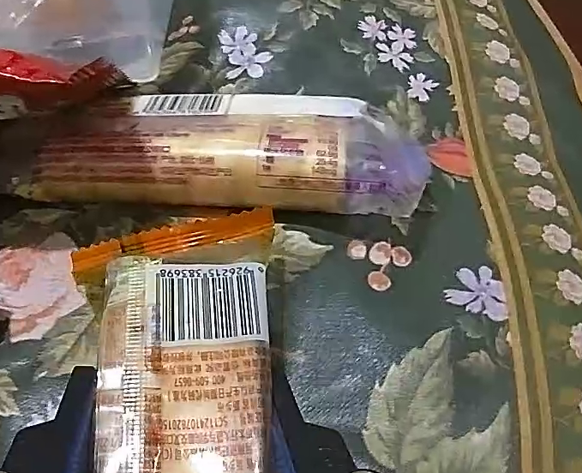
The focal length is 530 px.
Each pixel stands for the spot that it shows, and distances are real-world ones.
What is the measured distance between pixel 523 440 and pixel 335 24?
0.167 metres

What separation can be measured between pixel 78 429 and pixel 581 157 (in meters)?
0.187

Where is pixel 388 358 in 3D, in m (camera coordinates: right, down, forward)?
(0.025, 0.029, 0.126)

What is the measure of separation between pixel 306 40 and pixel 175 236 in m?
0.117

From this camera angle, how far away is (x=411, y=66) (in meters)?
0.199

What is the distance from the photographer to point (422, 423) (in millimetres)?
115

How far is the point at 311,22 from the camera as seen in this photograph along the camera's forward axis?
0.677ft

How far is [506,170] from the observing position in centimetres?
17.2

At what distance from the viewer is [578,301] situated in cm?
13.6

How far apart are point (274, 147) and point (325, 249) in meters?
0.031

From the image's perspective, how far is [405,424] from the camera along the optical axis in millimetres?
115

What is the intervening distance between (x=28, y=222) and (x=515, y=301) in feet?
0.477

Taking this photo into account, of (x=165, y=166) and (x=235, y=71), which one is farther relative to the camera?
(x=235, y=71)

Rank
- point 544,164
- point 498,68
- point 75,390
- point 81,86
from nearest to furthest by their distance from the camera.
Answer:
point 75,390, point 81,86, point 544,164, point 498,68

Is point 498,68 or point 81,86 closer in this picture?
point 81,86

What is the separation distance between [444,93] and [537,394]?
11.7cm

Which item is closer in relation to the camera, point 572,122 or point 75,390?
point 75,390

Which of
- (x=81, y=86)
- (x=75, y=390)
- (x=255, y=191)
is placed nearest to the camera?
(x=75, y=390)

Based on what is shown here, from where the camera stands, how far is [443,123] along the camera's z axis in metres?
0.185

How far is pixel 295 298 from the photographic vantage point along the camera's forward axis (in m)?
0.136

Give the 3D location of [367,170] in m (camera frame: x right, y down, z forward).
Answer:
(0.021, -0.018, 0.142)

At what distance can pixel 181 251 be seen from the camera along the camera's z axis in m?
0.121

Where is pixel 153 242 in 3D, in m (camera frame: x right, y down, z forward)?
(-0.032, 0.001, 0.121)
